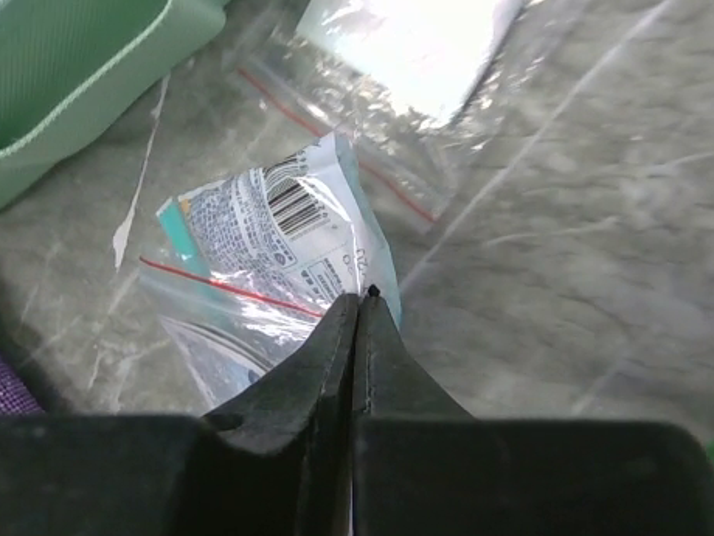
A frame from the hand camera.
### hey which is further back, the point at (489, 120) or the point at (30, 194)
The point at (30, 194).

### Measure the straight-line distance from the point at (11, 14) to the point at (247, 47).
Approximately 85mm.

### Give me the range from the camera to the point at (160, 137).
Approximately 245mm.

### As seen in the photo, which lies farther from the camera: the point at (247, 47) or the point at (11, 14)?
The point at (247, 47).

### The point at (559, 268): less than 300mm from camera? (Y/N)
Y.

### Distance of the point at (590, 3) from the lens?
Approximately 193mm.

